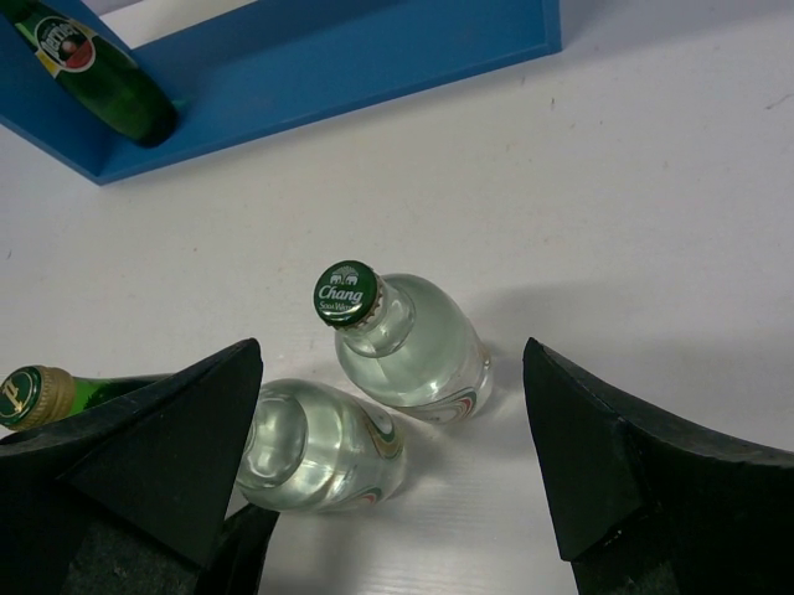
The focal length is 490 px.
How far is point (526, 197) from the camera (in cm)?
36.4
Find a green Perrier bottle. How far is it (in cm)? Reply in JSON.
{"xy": [87, 65], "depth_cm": 43.5}
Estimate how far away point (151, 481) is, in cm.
8.8
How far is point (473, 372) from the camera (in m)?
0.253
